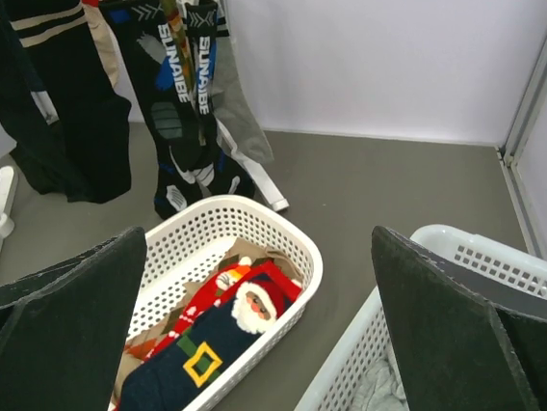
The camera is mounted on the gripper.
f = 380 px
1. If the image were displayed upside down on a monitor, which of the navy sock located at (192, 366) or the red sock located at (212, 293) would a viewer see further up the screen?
the navy sock
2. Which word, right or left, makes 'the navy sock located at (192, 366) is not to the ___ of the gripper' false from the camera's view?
left
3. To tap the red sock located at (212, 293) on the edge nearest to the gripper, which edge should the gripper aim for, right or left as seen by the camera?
right
